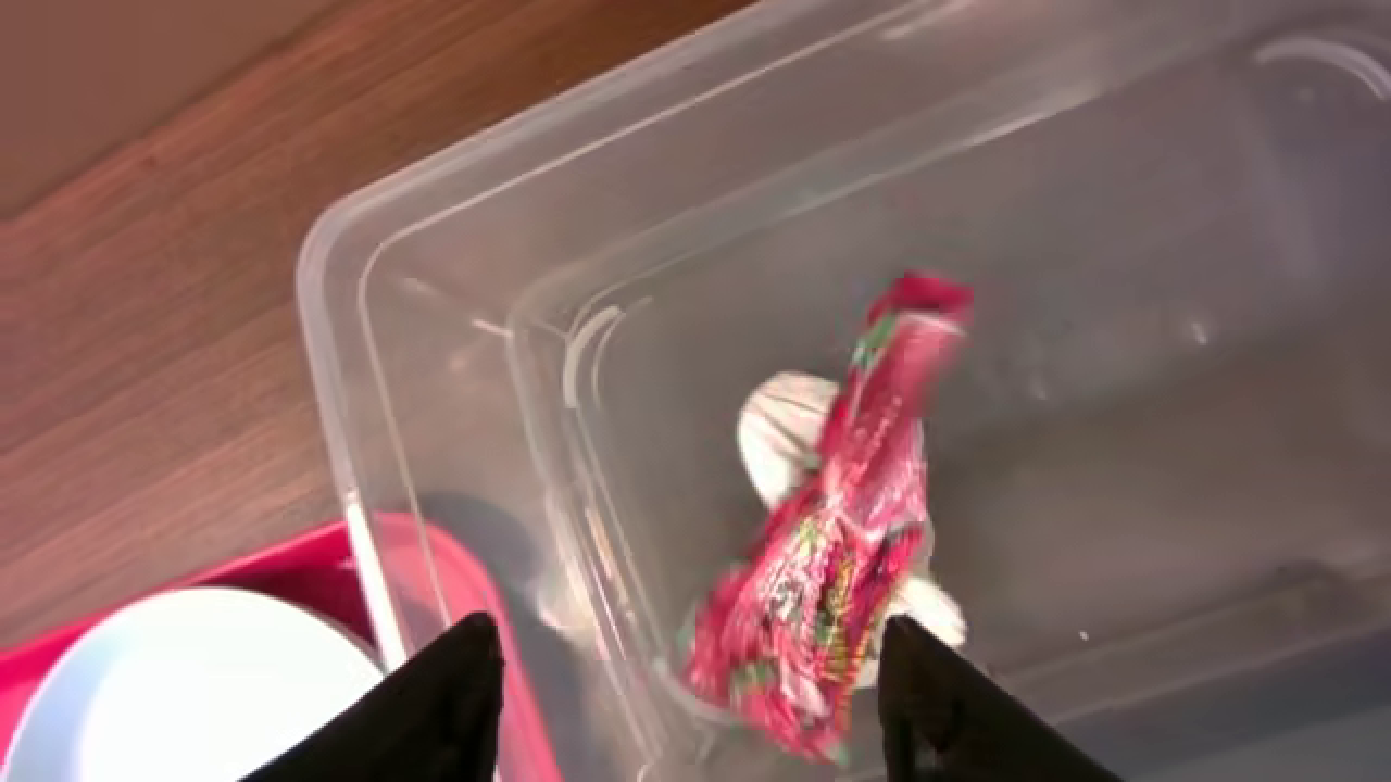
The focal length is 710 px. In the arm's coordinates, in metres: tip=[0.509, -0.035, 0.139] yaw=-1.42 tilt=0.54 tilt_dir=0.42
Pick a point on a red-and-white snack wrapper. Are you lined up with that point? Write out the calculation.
Red-and-white snack wrapper: at (826, 533)
Going straight down, the gripper lands at: (755, 533)
Error right in the image ≈ 0.021 m
Error up in the image ≈ 0.007 m
Image right, in the arm's axes = (cos(yaw), sin(yaw)) = (cos(-1.42), sin(-1.42)) = (0.150, -0.989)
Image up, in the arm's axes = (-sin(yaw), cos(yaw)) = (0.989, 0.150)
Move = error right × image right + error up × image up = 0.021 × (0.150, -0.989) + 0.007 × (0.989, 0.150) = (0.010, -0.020) m
Target = tip + move = (0.509, -0.035) + (0.010, -0.020) = (0.519, -0.055) m
Length of the move = √(0.010² + (-0.020)²) = 0.022 m
Lined up (within 0.02 m)? 0.022 ≥ 0.02, so no
